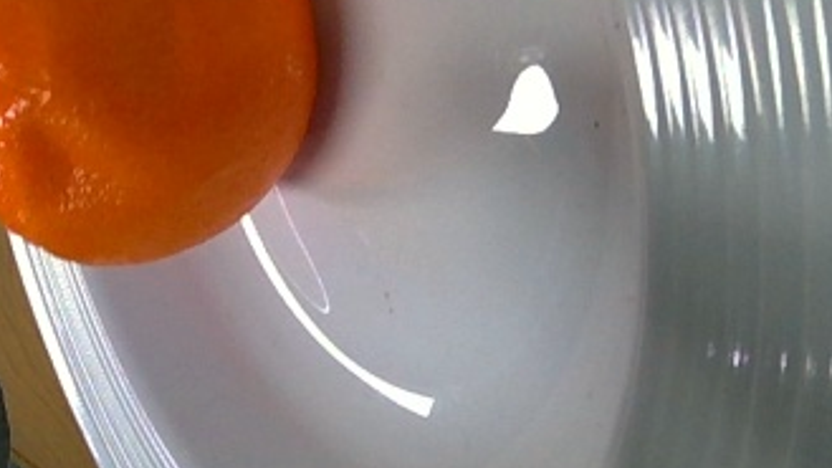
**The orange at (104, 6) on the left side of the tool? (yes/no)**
yes

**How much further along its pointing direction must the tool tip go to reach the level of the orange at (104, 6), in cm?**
The orange at (104, 6): 5.7 cm.

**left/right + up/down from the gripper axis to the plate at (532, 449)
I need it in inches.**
Shift 0.8 in to the right and 1.1 in down.

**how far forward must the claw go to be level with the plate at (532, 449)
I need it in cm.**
2.2 cm along the approach axis.

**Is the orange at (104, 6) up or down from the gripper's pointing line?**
Move the gripper up.

